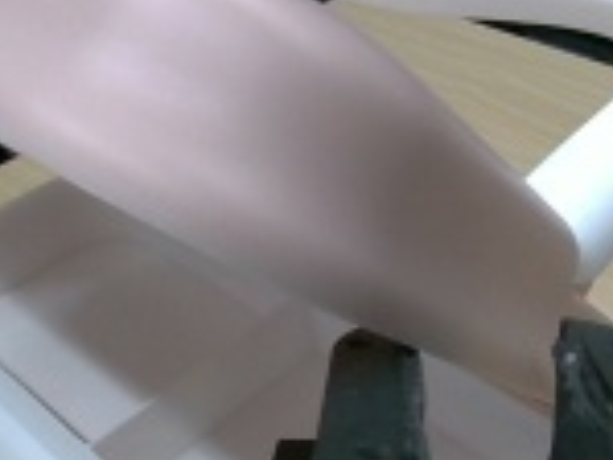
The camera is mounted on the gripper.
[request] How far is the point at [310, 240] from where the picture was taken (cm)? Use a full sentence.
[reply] Along the camera's viewing axis, the point at [310, 240] is 8.6 cm out.
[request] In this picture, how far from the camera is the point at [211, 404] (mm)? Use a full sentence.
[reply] Looking through the camera, the point at [211, 404] is about 251 mm away.
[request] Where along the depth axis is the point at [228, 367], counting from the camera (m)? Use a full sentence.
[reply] Measured from the camera, the point at [228, 367] is 0.252 m away.
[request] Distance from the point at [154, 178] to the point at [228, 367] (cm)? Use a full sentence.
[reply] The point at [228, 367] and the point at [154, 178] are 16.5 cm apart.
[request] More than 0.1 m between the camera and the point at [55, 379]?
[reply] yep
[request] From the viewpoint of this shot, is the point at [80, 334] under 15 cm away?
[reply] nope
